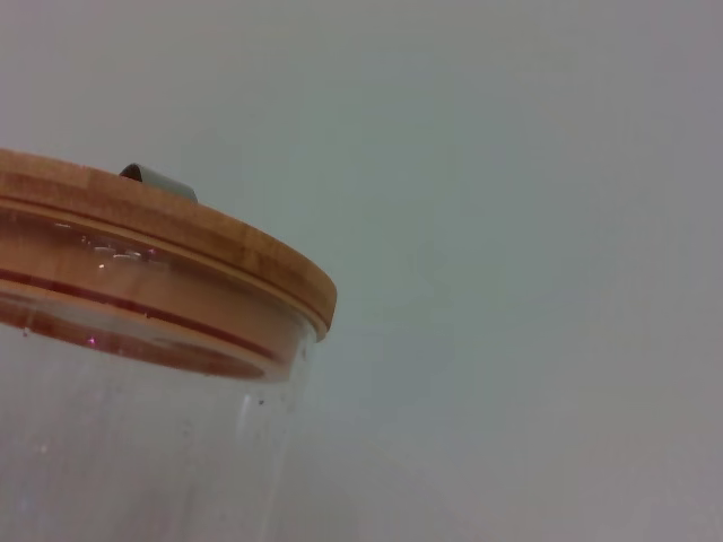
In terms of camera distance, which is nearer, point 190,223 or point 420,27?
point 190,223

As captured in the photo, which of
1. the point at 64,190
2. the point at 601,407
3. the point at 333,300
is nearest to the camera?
the point at 64,190

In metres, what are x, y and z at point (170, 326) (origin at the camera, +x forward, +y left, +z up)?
(0.195, 0.056, -0.015)

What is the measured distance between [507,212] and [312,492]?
174mm

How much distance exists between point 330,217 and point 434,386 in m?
0.108

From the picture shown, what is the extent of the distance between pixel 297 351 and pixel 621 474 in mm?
174

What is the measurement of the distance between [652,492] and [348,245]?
18.9cm

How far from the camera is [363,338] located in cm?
35.6

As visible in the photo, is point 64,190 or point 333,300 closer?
point 64,190

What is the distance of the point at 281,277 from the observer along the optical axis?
0.673 feet

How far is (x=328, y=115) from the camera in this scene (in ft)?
1.282

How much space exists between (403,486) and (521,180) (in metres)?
0.167

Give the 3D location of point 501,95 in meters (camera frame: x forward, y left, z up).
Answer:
(0.374, -0.072, 0.097)

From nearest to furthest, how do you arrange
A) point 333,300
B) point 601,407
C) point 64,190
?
point 64,190 → point 333,300 → point 601,407

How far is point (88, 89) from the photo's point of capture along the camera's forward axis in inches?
16.63

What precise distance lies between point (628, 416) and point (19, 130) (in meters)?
0.382

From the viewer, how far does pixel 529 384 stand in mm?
334

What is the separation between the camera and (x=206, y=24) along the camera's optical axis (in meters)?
0.419

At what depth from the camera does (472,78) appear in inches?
14.94

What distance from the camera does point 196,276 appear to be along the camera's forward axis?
0.192 meters

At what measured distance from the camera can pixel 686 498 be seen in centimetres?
30.9

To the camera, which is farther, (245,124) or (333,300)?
(245,124)

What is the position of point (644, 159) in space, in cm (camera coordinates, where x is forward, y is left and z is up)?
(35.0, -14.0, 5.7)
